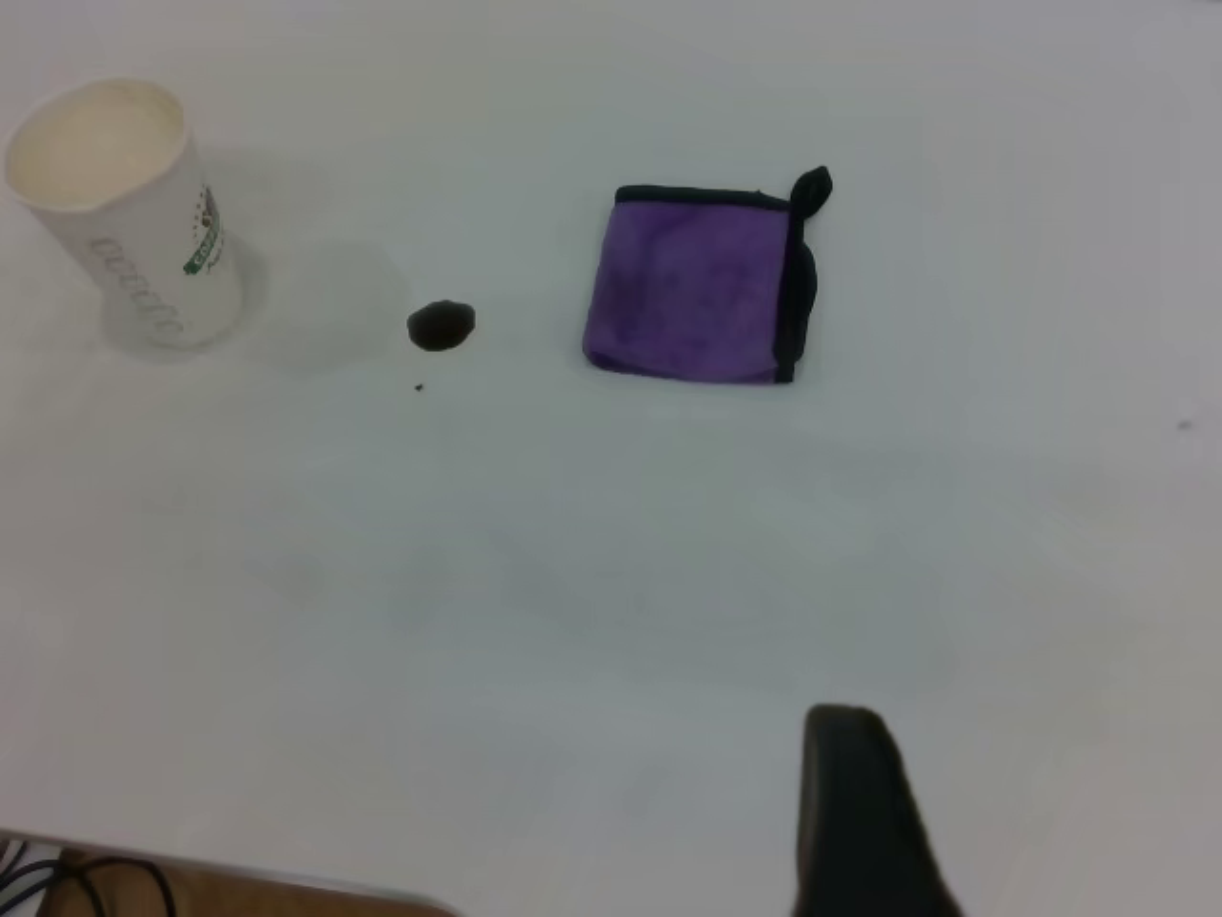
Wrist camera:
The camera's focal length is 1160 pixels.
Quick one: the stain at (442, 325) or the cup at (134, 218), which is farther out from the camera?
My answer is the stain.

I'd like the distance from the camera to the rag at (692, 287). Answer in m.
About 0.60 m.

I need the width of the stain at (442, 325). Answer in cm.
Best guess: 4 cm.

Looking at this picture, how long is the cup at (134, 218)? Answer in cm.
It's about 13 cm long.

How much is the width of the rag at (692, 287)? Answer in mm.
113 mm

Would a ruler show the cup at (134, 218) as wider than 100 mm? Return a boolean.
False

